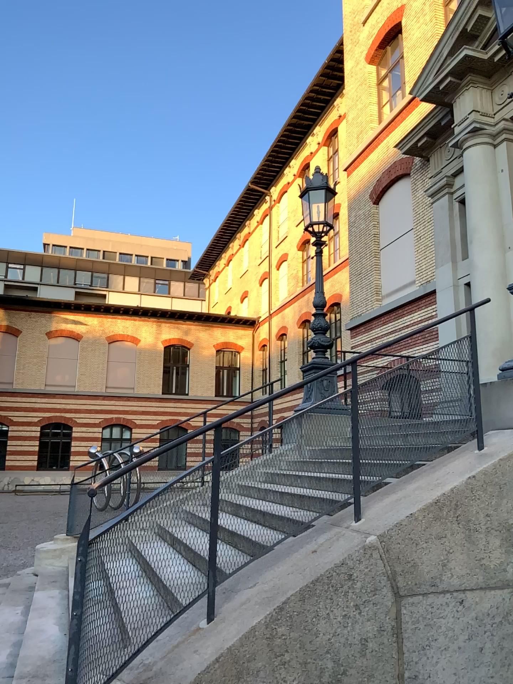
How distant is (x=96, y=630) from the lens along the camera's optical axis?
233cm

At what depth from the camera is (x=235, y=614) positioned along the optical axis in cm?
282

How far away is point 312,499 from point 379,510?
1.38ft

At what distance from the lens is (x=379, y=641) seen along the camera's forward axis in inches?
119

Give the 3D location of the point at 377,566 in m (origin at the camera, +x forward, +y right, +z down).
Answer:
(3.11, 0.66, 1.27)

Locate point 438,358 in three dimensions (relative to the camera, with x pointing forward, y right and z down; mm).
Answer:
(3936, 1267, 162)

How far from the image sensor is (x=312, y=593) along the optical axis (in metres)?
2.91

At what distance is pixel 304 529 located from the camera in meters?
3.40

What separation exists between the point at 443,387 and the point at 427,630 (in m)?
1.54

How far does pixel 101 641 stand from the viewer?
7.71ft

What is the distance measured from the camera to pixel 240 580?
10.3 ft

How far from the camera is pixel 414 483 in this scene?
3.58m

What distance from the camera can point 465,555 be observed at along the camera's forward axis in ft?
10.9

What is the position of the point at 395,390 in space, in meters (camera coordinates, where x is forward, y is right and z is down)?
(3.74, 0.92, 0.37)
